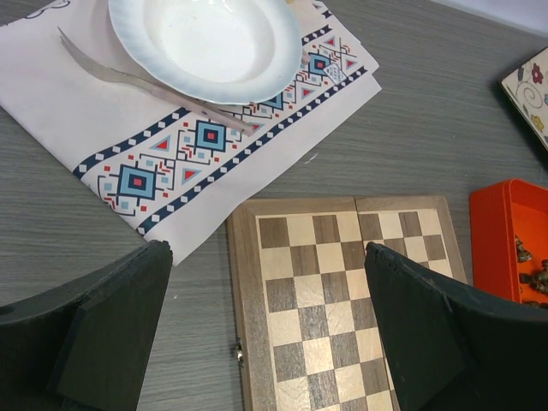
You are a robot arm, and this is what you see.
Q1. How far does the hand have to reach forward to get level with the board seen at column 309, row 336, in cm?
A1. 2.9 centimetres

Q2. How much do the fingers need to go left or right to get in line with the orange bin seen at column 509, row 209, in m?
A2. 0.304 metres right

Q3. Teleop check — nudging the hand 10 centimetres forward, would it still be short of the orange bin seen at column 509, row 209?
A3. yes

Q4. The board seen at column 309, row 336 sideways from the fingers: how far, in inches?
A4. 1.5 inches right

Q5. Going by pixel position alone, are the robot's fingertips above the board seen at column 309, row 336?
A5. yes

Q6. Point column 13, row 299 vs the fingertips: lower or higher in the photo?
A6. lower

